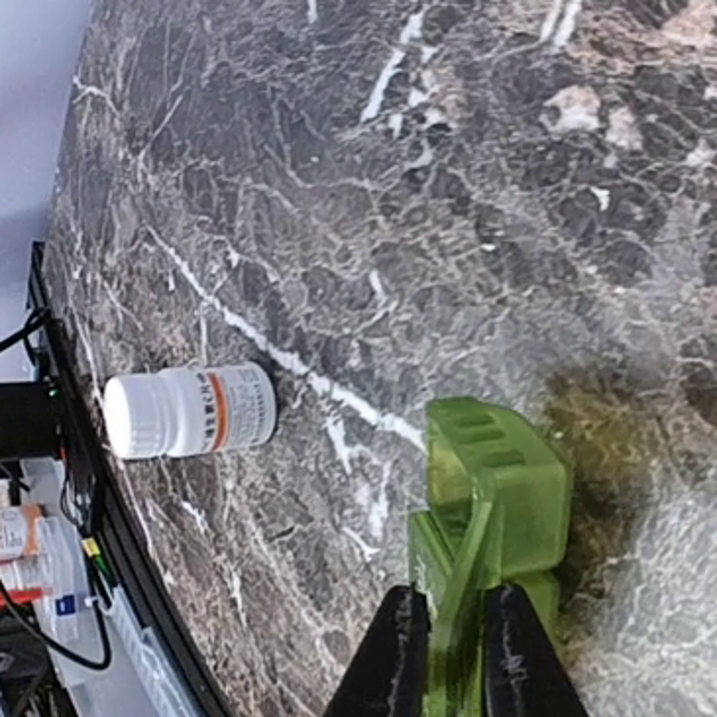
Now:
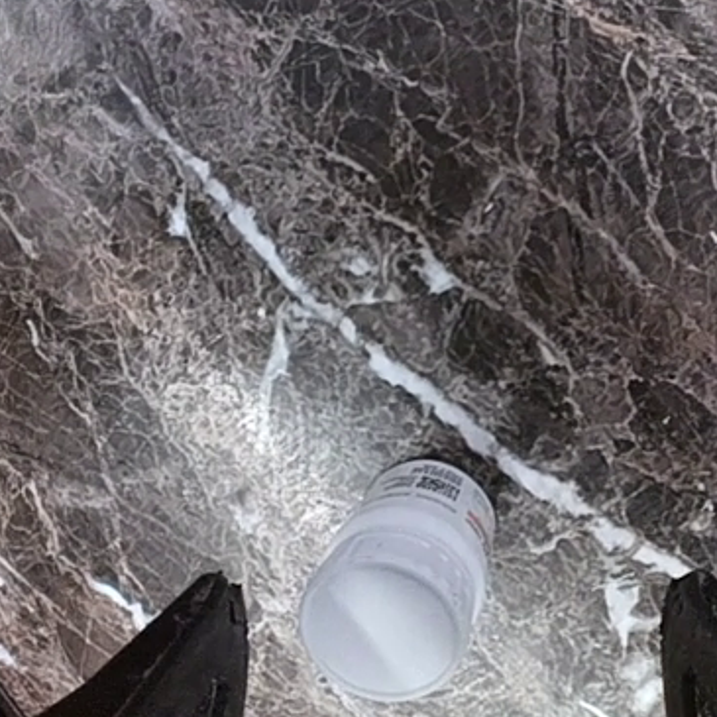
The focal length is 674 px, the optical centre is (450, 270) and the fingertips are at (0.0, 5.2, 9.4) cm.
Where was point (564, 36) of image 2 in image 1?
[249, 95]
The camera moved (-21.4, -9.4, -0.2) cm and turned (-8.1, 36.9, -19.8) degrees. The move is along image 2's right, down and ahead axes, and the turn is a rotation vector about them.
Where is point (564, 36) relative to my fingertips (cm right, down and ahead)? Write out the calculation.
Same point in image 1: (249, 95)
Lens distortion: noticeable, but triangulation still works here
Without the rotation = (249, 95) rotated by (8.1, -36.9, 19.8) degrees = (-321, -352)
Disparity in x = -321 - 564 = -885 px
Pixels from centre = -321 - 450 = -771 px
Depth = (focal length * move right - pixels from centre * move ahead) / disparity = (674 * (-21.4) - (-771) * (-0.2)) / (-885) = (-14423.6 - 154.2) / (-885) = -14577.8 / (-885) = 16.5 cm
Right of the camera ~ 2.9 cm
Down from the camera ~ -6.0 cm
From the fingertips = (right, down, depth) - fingertips = (2.9, -6.0, 16.5) - (0.0, 5.2, 9.4) = (2.9, -11.2, 7.1) cm
Between the fingers? no
